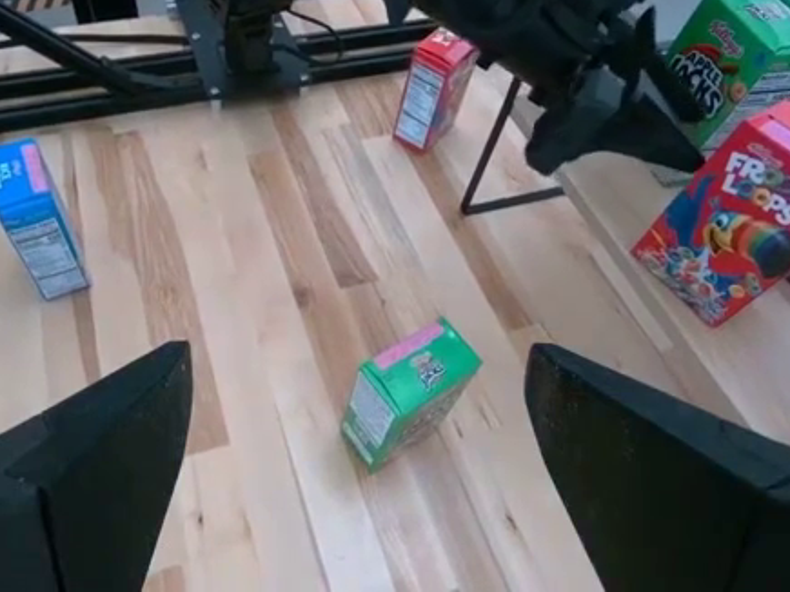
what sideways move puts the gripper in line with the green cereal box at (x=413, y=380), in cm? right 5.4 centimetres
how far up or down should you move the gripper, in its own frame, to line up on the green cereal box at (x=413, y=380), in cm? down 14.2 centimetres
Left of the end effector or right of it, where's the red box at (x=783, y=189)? right
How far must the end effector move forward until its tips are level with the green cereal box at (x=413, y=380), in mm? around 230 millimetres
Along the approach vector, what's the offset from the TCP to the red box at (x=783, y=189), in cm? around 21.3 centimetres
